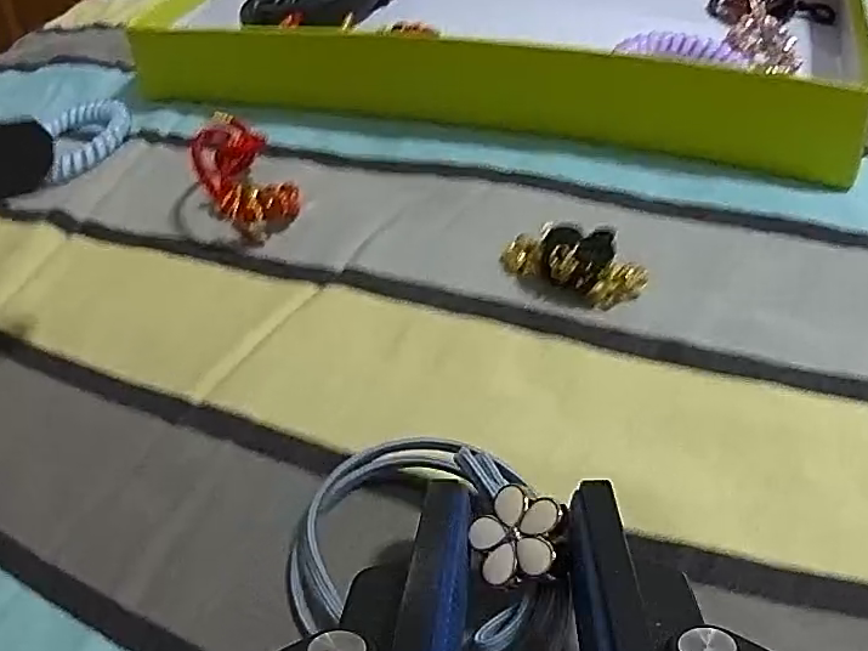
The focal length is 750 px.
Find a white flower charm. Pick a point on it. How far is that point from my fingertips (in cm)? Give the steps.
Where the fingertips would meet: at (518, 523), depth ≈ 12.9 cm
White flower charm: at (514, 541), depth ≈ 11.1 cm
Ahead = object depth − fingertip depth = 11.1 − 12.9 = -1.8 cm
Right of the fingertips ≈ -0.1 cm
Down from the fingertips ≈ -0.2 cm
Distance = √(ahead² + right² + down²) = √((-1.8)² + (-0.1)² + (-0.2)²) = 1.8 cm
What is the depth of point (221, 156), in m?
0.210
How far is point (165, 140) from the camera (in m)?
0.253
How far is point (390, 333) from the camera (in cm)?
17.6
